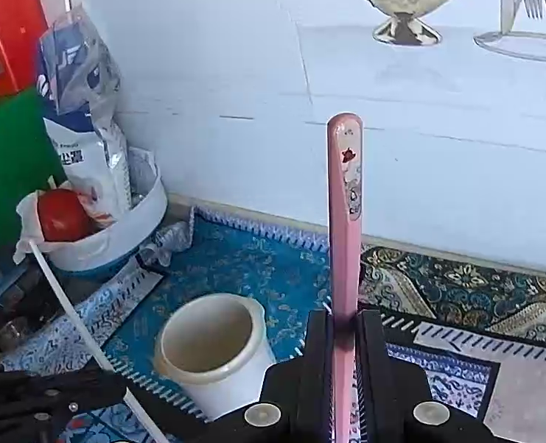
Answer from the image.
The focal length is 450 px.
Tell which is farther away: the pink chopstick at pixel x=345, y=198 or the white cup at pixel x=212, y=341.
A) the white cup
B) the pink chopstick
A

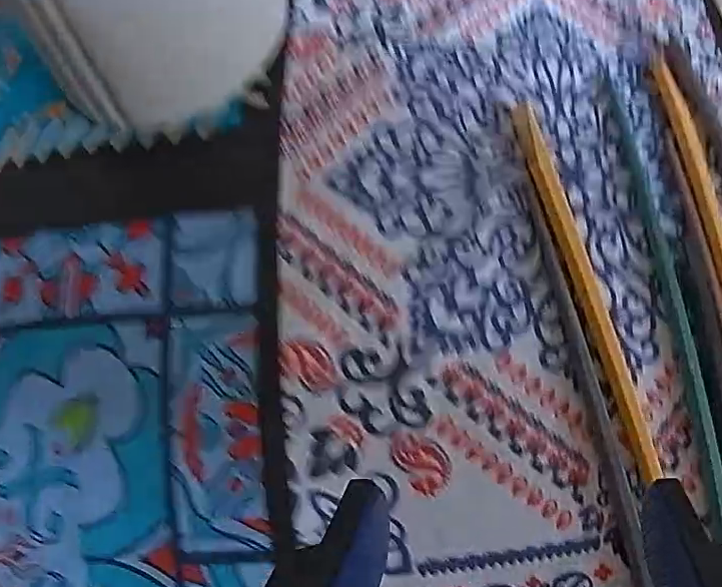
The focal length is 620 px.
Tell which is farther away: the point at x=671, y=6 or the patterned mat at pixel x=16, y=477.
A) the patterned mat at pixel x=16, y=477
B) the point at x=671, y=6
B

